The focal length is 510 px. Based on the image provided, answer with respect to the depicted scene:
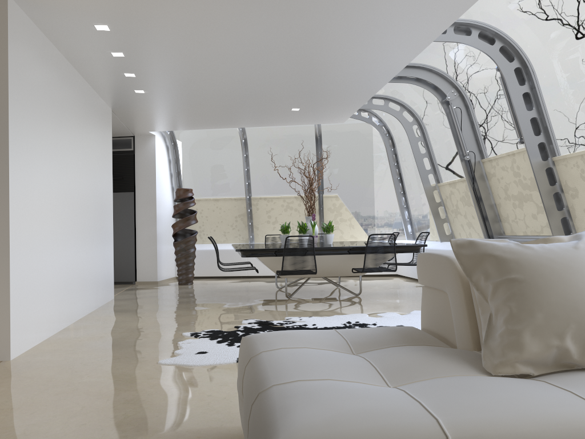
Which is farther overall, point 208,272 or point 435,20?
point 208,272

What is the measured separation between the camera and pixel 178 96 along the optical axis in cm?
714

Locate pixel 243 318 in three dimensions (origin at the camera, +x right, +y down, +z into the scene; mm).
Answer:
(-557, 1111, 5710)

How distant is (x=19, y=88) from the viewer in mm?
4240

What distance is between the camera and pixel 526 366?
5.52 feet

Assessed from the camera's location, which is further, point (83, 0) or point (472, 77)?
point (472, 77)

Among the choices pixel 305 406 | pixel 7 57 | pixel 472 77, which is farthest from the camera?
pixel 472 77

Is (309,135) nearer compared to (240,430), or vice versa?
(240,430)

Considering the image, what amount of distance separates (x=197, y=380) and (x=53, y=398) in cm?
86

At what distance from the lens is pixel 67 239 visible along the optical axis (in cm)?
546

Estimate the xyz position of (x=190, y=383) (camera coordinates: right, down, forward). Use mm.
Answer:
(-654, 1053, 3249)

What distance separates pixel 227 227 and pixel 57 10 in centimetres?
704

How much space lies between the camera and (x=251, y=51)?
17.8 ft

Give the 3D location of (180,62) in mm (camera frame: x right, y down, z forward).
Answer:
(-1265, -1776, 5737)

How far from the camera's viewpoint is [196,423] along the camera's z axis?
257 cm

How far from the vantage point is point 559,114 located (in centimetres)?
549

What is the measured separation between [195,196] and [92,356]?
7199 millimetres

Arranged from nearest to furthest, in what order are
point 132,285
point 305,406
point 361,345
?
point 305,406
point 361,345
point 132,285

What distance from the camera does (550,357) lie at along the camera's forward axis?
1.66 m

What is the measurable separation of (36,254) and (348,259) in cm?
381

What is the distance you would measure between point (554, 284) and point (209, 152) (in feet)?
31.4

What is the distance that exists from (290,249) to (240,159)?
4830 mm

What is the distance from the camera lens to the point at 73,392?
3.11 m
